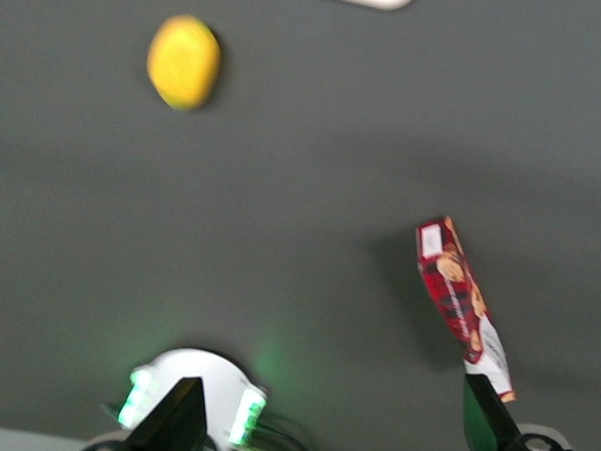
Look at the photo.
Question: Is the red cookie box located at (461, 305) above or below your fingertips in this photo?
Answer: Above

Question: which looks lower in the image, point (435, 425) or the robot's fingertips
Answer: Point (435, 425)

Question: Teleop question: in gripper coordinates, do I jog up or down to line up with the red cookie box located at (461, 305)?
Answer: Down

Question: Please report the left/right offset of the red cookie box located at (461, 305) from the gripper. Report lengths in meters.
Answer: Right 0.112 m

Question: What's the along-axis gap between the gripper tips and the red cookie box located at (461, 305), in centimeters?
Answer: Around 27.6 cm

